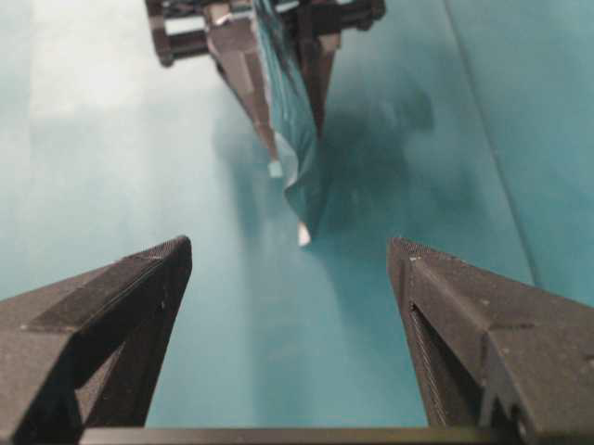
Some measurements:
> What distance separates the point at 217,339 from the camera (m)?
0.39 metres.
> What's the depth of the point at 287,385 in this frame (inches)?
15 inches.
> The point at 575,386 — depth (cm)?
8 centimetres.
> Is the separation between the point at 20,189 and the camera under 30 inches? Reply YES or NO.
YES.
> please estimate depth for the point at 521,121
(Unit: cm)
43 centimetres.
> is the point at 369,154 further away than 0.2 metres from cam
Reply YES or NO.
YES.
